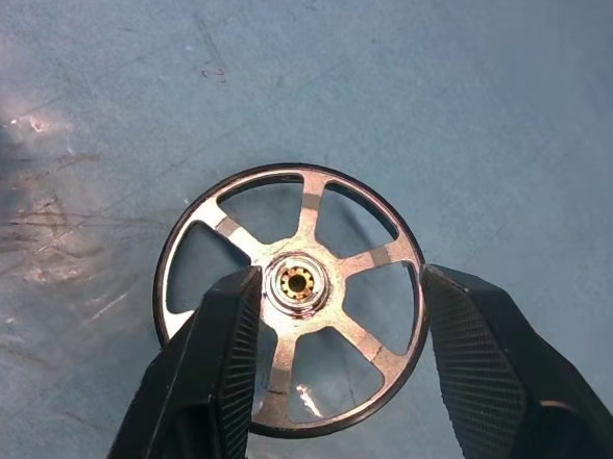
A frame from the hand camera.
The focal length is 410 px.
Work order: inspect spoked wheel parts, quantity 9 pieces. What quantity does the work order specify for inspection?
9 pieces.
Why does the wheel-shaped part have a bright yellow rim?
Its outer edge is black, not yellow.
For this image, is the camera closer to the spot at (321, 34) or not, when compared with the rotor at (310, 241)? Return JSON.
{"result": false}
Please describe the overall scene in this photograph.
A silver, spoked, wheel-like part with a dark outer edge and a central hub lies on a scuffed blue surface. Two black, ridged gripper fingers reach in from the bottom of the view, one on either side of the part. Light reflects off the surface at the left.
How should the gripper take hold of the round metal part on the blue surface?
It should grip the part gently by opposite sides of its outer rim, keeping clear of the central hub.
